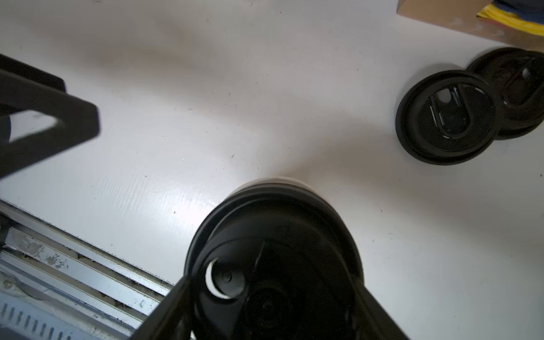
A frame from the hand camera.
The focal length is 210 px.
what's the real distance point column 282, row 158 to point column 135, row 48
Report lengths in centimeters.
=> 21.4
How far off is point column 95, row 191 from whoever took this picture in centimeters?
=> 25.1
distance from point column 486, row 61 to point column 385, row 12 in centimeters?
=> 11.4
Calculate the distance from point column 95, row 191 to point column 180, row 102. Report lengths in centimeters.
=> 14.6
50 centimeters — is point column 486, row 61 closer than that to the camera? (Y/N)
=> Y.
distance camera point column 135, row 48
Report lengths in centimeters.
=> 24.4
